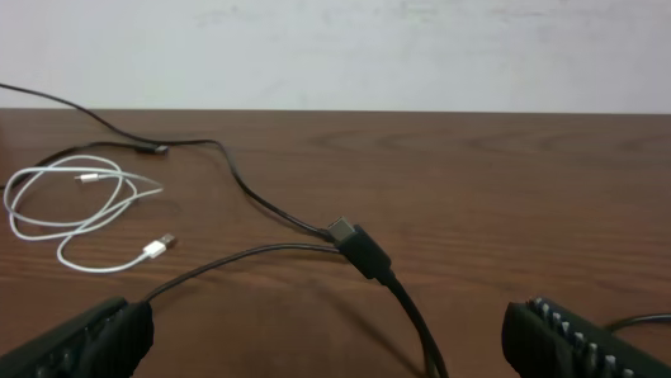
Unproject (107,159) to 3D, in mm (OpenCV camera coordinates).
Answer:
(-277, -36, 493)

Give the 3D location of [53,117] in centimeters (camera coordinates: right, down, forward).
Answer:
(-41.9, -10.6, 59.8)

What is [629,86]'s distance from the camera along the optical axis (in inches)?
23.04

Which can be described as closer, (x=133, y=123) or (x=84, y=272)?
(x=84, y=272)

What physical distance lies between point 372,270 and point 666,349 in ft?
0.832

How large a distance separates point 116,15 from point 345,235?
22.23 inches

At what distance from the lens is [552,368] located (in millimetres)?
81

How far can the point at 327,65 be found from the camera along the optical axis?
0.581 meters

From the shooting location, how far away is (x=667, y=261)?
34.9 cm

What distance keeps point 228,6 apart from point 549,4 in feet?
1.386

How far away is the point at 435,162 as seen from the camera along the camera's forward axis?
487 mm

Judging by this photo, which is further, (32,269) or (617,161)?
(617,161)

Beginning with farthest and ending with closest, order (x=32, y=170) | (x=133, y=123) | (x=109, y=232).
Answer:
(x=133, y=123)
(x=32, y=170)
(x=109, y=232)

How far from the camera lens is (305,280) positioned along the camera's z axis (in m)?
0.330

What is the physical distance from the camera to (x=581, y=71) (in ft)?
1.885

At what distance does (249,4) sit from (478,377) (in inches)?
19.77

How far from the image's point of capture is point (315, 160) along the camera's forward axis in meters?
0.490

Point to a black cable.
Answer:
(670,319)
